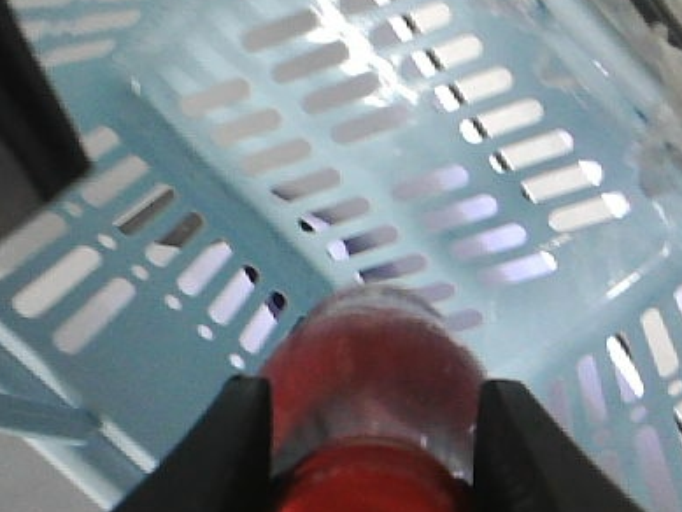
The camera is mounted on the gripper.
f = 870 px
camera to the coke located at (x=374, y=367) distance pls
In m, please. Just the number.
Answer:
0.124
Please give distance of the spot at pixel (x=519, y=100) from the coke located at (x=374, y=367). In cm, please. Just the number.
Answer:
23.9
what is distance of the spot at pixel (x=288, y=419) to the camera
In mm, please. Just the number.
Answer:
117
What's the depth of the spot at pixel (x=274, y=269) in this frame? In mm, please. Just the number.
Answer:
386
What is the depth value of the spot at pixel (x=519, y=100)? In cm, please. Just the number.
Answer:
34.0
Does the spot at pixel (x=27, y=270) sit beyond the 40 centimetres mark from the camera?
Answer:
No
